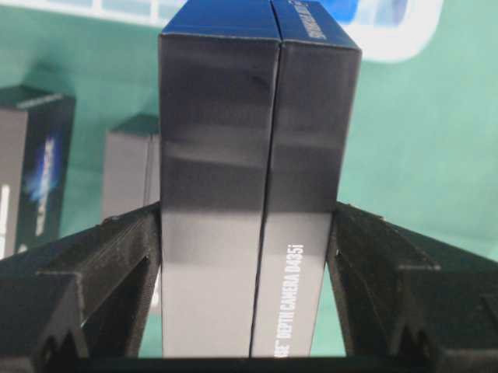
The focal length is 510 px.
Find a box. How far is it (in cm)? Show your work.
Pixel: (257, 195)
Endpoints: (161, 178), (338, 178)
Span in the image = 338 − 161 = 177 px
Real span ≈ 4.6 cm
Depth = focal length × real span ÷ span in the image = 510 × 4.6 ÷ 177 = 13.3 cm
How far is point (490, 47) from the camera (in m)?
0.415
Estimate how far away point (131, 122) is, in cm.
41.0
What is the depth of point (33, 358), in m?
0.078
